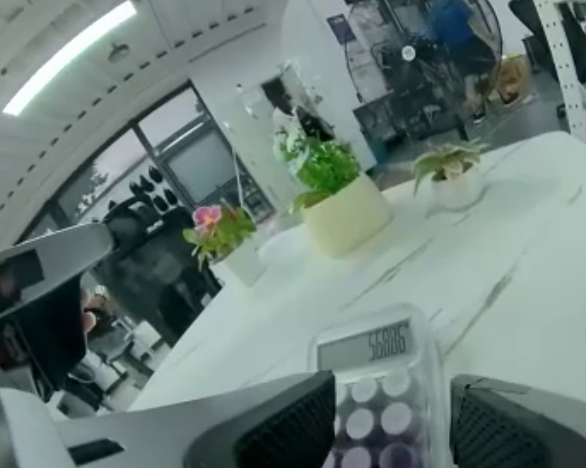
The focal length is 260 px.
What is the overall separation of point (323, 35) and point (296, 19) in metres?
0.439

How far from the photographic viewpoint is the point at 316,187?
13.52 inches

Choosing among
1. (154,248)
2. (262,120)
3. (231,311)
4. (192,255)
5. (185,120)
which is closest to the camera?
(231,311)

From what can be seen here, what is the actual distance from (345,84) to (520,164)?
148.32 inches

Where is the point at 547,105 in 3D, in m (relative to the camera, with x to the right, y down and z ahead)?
(2.270, -1.346, 1.519)

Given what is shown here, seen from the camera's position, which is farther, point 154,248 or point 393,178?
point 393,178

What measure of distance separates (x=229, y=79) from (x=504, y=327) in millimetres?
3881

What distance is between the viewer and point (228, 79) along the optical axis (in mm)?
3260

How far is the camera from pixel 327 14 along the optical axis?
320.3 cm

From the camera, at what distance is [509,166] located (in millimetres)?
252

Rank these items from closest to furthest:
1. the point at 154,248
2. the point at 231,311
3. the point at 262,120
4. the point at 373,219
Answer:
the point at 373,219, the point at 231,311, the point at 154,248, the point at 262,120

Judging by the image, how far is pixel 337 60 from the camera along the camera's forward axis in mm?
3331

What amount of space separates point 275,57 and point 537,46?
477.7 cm

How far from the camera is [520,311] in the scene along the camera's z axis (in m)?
0.112

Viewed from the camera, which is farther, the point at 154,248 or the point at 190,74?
the point at 190,74

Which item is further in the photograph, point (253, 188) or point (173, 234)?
point (253, 188)

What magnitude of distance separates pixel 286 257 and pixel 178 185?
3.542 metres

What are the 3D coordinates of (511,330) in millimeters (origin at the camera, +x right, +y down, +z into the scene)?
(124, 59, 109)

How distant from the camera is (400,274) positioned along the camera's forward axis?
0.230 metres

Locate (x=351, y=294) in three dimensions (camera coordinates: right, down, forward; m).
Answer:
(0.057, 0.063, 0.258)

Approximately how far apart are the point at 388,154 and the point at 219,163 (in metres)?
2.270

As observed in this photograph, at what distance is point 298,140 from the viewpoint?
0.324 metres

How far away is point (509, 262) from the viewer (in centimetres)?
14.6
